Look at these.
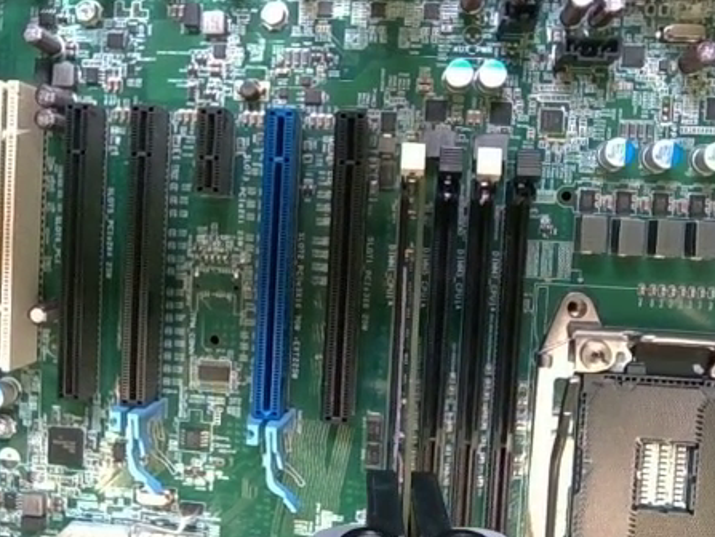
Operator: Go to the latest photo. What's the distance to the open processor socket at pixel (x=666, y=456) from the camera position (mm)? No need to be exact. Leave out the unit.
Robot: 184
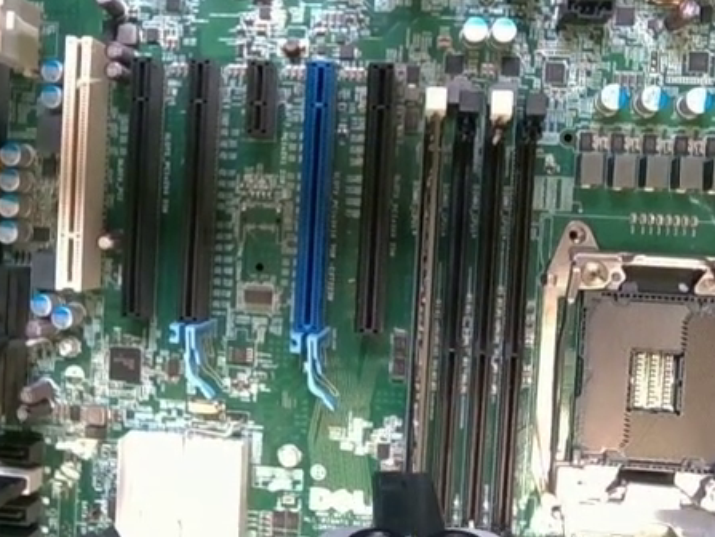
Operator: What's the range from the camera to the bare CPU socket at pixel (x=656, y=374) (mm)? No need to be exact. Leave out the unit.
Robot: 211
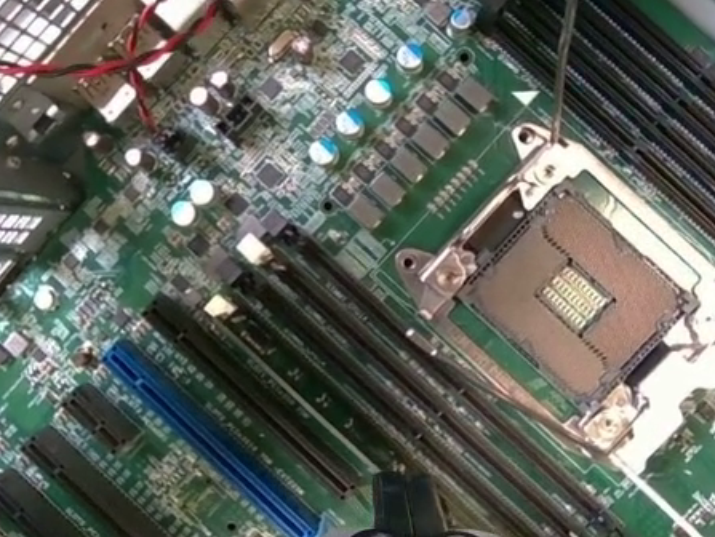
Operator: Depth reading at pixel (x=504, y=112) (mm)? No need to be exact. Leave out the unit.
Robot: 207
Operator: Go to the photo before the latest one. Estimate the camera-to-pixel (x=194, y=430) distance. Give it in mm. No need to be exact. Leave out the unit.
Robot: 223
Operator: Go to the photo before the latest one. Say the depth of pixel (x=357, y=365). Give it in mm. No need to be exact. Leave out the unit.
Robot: 220
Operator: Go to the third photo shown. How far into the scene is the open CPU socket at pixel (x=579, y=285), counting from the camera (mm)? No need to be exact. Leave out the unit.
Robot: 207
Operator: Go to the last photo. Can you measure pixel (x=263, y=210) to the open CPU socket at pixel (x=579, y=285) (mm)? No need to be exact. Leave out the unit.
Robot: 108
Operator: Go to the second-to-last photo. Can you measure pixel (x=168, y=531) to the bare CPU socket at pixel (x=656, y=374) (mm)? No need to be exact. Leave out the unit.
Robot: 175
